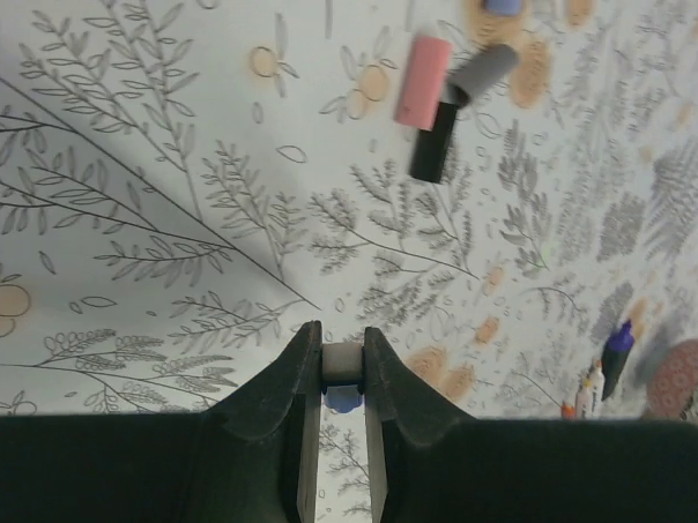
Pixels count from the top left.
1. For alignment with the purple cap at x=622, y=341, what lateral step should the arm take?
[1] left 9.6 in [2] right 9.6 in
[2] right 9.6 in
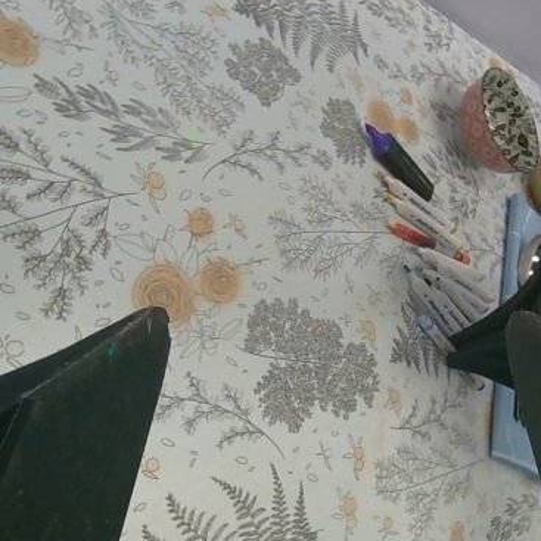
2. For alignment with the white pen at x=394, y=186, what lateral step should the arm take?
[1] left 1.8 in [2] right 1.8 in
[2] right 1.8 in
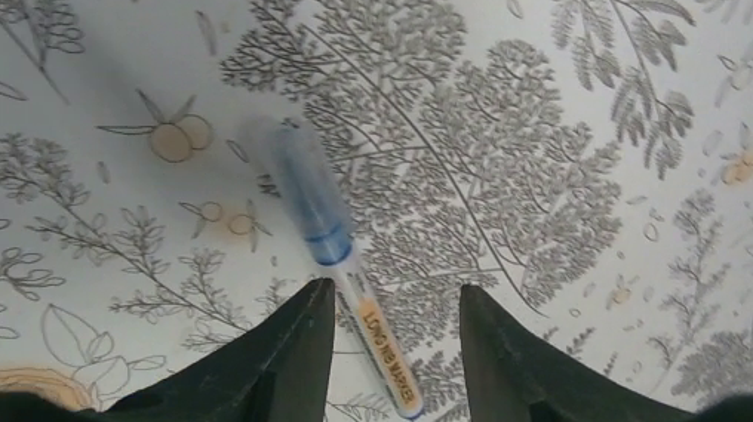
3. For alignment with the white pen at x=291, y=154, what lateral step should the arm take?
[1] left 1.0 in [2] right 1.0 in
[1] left 1.0 in
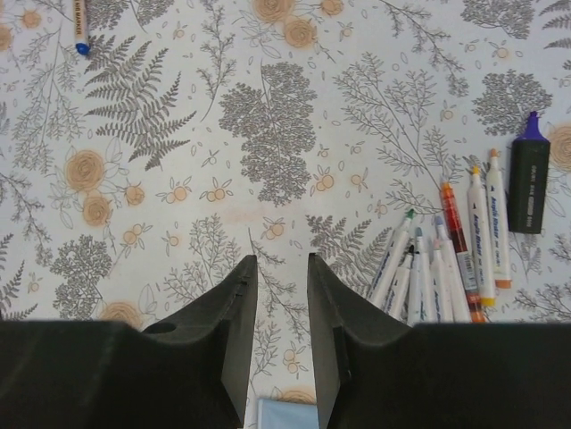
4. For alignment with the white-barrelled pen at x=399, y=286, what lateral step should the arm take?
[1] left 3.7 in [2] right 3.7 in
[2] right 3.7 in
